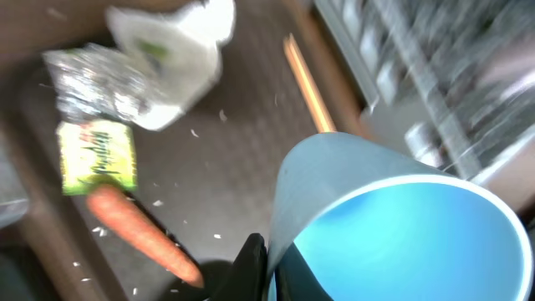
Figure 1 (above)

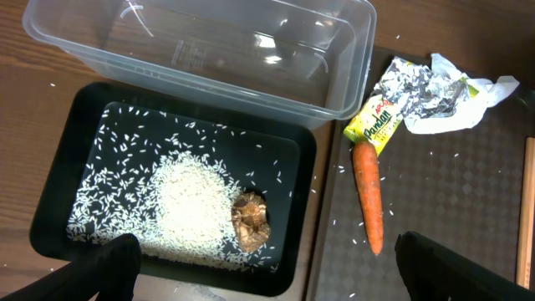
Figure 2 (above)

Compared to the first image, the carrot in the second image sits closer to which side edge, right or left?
right
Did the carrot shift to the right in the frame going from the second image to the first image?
no
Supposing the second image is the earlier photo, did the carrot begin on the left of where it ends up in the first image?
no
